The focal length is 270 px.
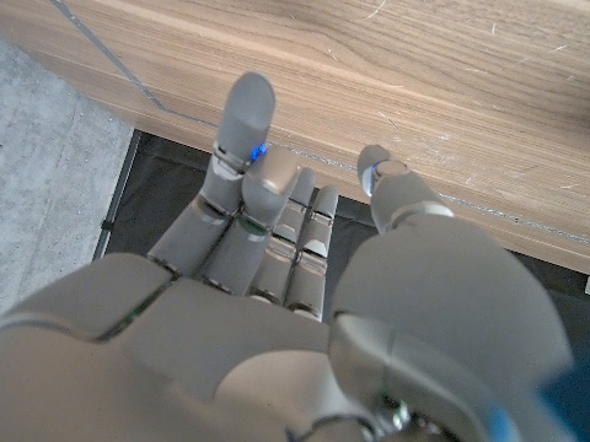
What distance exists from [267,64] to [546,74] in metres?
0.219

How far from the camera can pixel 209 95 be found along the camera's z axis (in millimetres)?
390

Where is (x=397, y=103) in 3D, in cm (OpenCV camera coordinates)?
(9.9, -10.5, 27.4)

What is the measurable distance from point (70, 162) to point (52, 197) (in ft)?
0.269

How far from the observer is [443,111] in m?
0.264

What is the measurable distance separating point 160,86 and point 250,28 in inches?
9.69

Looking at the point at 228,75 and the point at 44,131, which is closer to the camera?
the point at 228,75

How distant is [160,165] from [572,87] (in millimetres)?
815

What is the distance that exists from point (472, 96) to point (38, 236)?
0.803 meters

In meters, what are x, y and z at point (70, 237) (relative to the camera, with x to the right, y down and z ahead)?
(-0.571, 0.040, 0.675)

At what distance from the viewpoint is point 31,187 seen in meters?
0.540

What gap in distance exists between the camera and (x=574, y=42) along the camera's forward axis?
165 millimetres

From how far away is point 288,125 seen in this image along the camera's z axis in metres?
0.407

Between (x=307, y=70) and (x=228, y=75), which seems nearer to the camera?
(x=307, y=70)

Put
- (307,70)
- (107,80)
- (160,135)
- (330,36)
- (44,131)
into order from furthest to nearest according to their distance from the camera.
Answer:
(160,135)
(44,131)
(107,80)
(307,70)
(330,36)

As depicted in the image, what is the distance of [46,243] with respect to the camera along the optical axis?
0.609 m

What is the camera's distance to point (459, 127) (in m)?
0.279

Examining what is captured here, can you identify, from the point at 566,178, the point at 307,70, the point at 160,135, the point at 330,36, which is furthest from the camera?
the point at 160,135

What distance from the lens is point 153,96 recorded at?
0.465m

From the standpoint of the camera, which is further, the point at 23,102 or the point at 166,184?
the point at 166,184

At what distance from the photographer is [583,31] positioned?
15.9 cm

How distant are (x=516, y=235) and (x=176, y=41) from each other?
0.694m

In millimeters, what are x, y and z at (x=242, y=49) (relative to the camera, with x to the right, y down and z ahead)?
(-50, -151, 265)
